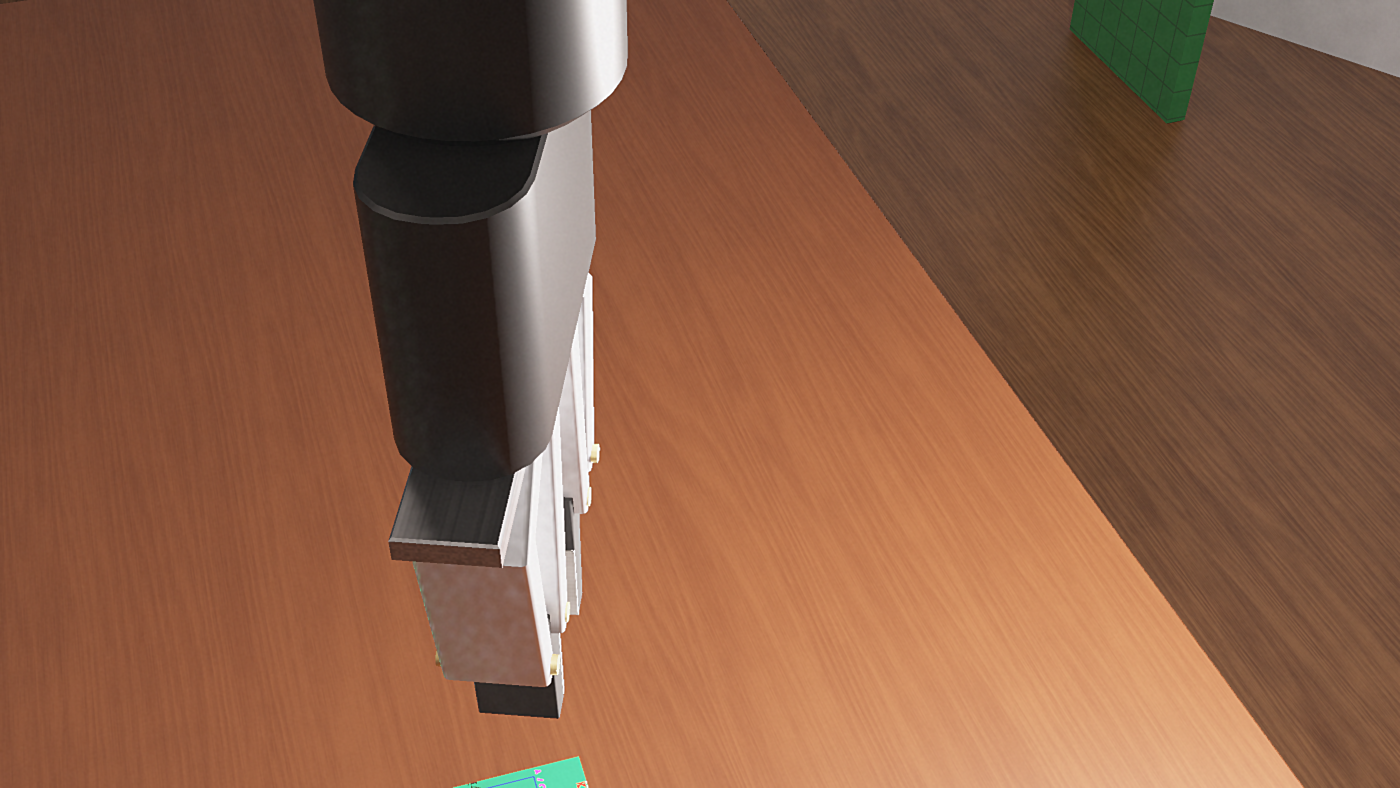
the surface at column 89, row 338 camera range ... 106 cm.
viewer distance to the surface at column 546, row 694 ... 38 cm.
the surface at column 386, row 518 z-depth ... 94 cm.
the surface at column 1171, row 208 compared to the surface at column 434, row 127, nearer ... The surface at column 434, row 127.
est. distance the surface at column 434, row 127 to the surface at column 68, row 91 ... 113 cm.
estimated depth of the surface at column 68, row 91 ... 128 cm.
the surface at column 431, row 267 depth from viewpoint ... 26 cm.
